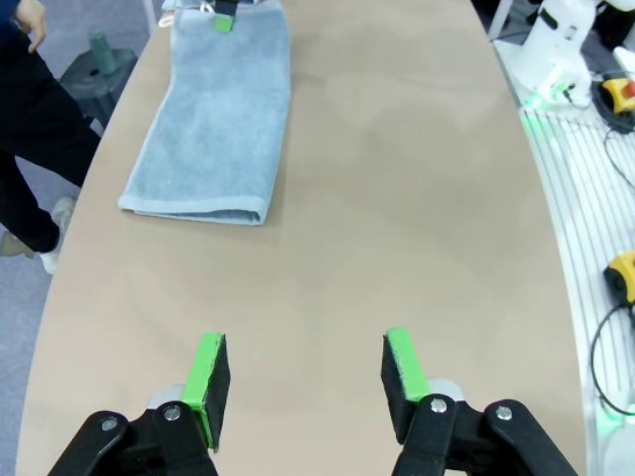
If I drew a straight line from pixel (569, 157) to pixel (464, 260), how long would it be? Measure in centimeters. -> approx. 49.5 cm
If I drew a straight line from pixel (174, 236) to pixel (488, 164), how long would it be? Measure in centimeters. -> approx. 40.6 cm
If I drew a straight line from pixel (163, 115) to pixel (438, 272), how long would it be? Measure in centimeters. -> approx. 40.1 cm
closer one? pixel (569, 157) / pixel (438, 272) -> pixel (438, 272)
What depth would a depth sensor at the camera report for pixel (163, 115)? Measure in centimeters. -> approx. 52.4 cm
